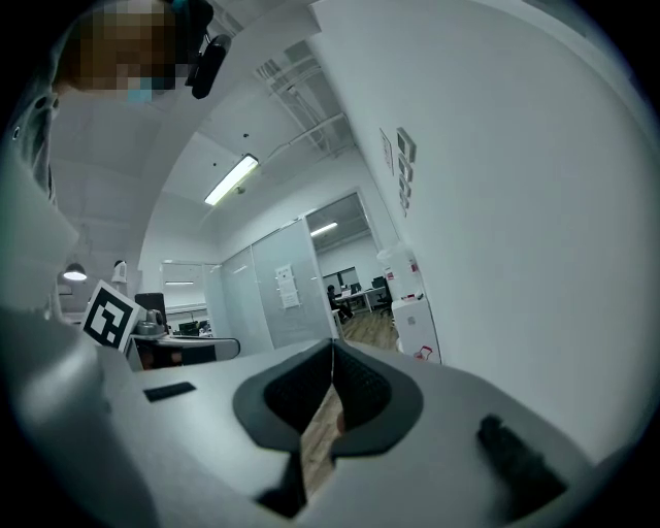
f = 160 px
From where the camera sits, does the point at (255, 333) lie nearer than the point at (480, 282)? (Y/N)

N.

Of the two, the point at (438, 251) and the point at (279, 167), which one is farther back?

The point at (279, 167).

Give the depth of the point at (259, 308) relative to the camera.

2.68 m.

Is the point at (274, 186) farther from the camera than the point at (323, 195), or is it the other way around?

The point at (274, 186).

